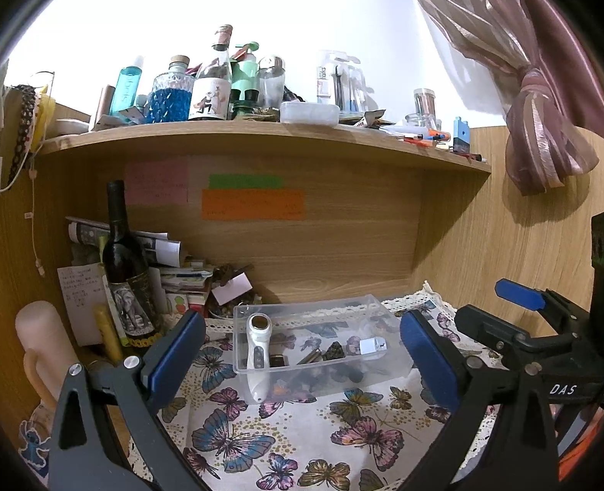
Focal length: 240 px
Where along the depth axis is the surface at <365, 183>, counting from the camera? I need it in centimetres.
50.4 centimetres

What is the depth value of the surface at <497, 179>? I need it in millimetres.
320 millimetres

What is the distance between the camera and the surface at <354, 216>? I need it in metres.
0.520 metres

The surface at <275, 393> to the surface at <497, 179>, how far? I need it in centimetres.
51.4 centimetres

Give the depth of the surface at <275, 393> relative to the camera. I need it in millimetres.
256 millimetres

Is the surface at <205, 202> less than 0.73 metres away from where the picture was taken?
yes

